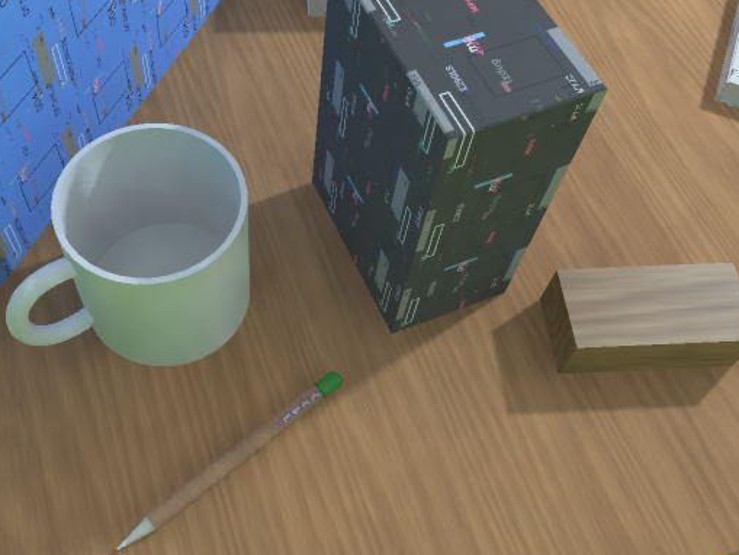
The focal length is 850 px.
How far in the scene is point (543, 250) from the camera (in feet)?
1.59

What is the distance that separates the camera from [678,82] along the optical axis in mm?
558

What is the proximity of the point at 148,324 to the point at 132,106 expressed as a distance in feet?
0.57

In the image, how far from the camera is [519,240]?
414 mm

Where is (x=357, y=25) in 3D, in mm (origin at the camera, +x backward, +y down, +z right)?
(-351, -104, -5)

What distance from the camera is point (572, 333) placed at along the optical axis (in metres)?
0.42

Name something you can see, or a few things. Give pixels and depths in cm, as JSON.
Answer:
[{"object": "pen", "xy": [234, 456], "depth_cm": 39.6}, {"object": "box", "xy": [442, 118], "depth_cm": 31.3}, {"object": "mug", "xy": [147, 230], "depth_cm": 45.8}, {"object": "block", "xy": [648, 317], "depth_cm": 43.3}]

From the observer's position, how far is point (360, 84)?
0.37 metres

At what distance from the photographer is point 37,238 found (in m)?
0.45

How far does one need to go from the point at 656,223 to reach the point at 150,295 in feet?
0.97

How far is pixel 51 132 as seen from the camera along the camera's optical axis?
0.42m

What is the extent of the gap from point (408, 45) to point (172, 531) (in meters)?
0.24

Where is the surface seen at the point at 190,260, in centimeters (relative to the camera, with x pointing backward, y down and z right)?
(-45.1, -0.9, -9.7)

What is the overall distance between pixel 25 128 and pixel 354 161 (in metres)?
0.16

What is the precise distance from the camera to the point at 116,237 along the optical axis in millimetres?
449
